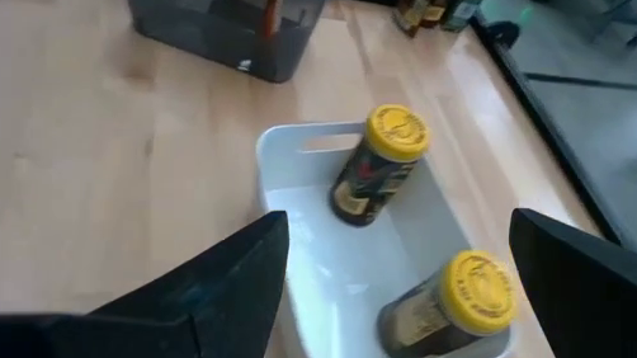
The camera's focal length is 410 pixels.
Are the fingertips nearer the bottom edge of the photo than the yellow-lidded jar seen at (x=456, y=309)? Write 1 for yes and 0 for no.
0.

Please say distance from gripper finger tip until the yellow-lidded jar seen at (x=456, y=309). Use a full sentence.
The yellow-lidded jar seen at (x=456, y=309) lies roughly 6 inches from the fingertips.

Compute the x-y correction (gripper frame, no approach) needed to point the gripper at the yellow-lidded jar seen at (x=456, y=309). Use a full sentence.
To line the gripper up with the yellow-lidded jar seen at (x=456, y=309) in its own frame, it should move 2 inches to the right and 4 inches down.

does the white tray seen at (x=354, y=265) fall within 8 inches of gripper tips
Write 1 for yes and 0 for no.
0

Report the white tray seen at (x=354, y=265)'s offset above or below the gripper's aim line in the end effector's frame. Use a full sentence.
For the arm to point straight at the white tray seen at (x=354, y=265), its up/down shift in the end effector's frame is 6 inches down.

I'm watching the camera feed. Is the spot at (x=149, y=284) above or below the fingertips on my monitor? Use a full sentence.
The spot at (x=149, y=284) appears below the fingertips in the picture.

